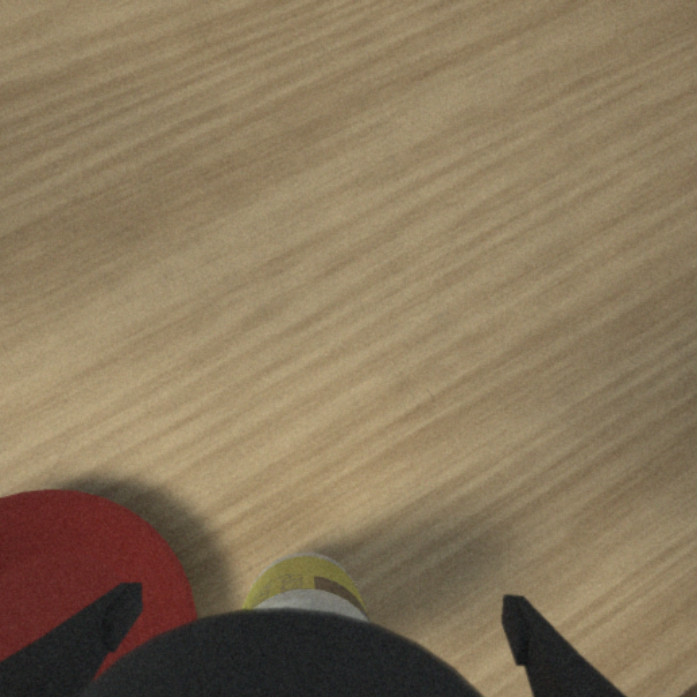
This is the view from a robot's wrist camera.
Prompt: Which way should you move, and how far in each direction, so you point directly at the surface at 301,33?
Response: Left by 0.04 metres / up by 0.22 metres

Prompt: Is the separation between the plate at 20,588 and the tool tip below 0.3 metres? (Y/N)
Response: Y

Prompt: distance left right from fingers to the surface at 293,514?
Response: Left by 0.03 metres

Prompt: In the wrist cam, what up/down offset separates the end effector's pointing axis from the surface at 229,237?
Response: Up by 0.09 metres

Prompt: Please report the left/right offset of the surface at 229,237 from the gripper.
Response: Left by 0.08 metres

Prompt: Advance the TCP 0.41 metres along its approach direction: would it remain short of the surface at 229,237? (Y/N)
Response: N

